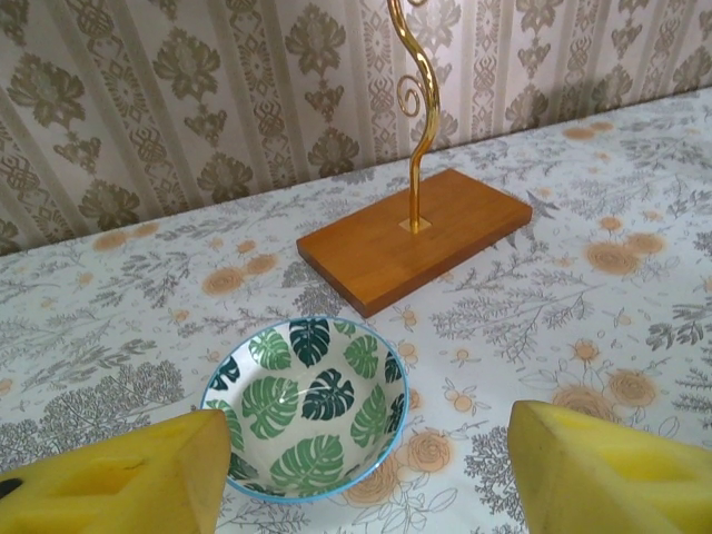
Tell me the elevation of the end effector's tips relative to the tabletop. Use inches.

Roughly 7.3 in.

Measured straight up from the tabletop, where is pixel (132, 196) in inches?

Roughly 1.1 in.

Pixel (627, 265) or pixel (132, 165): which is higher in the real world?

Pixel (132, 165).

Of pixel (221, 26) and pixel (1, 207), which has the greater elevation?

Pixel (221, 26).

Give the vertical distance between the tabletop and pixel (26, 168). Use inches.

Roughly 3.5 in.

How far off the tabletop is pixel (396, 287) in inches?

Roughly 0.6 in.

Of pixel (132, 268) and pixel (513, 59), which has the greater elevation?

Pixel (513, 59).

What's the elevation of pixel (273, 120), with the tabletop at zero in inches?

Roughly 3.2 in.

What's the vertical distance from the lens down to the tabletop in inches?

Roughly 10.7 in.

